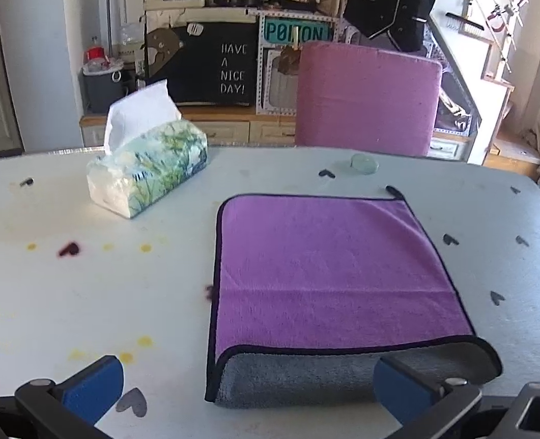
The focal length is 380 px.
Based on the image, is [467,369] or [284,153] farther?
[284,153]

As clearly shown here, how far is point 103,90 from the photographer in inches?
76.83

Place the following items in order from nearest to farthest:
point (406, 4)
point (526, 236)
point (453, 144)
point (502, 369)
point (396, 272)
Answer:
point (502, 369)
point (396, 272)
point (526, 236)
point (406, 4)
point (453, 144)

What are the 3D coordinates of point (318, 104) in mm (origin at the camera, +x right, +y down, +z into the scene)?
(236, -561, 1774)

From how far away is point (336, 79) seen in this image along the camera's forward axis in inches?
67.94

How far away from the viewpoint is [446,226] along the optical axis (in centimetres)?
54.0

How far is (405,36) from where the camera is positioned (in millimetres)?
1753

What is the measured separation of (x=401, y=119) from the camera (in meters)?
1.872

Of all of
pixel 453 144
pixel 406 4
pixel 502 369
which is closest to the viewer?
pixel 502 369

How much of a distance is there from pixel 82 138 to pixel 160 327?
203.9cm

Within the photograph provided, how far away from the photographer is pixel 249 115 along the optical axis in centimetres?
207.9

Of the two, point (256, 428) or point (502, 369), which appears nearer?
point (256, 428)

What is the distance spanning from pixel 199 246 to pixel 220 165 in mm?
200

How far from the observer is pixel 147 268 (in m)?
0.419

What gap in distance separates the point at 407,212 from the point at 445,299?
168mm

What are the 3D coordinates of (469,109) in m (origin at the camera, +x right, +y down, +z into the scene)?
(1.261, -0.731, 2.114)

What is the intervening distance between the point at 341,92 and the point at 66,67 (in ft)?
4.785

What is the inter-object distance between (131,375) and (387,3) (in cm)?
196.7

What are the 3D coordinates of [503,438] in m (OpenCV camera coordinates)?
(0.051, 0.044, 0.059)

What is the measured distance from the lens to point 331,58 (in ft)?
5.490

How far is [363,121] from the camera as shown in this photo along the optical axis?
6.069 ft

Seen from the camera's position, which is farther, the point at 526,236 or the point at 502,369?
the point at 526,236

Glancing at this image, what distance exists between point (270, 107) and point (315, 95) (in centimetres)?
37.5
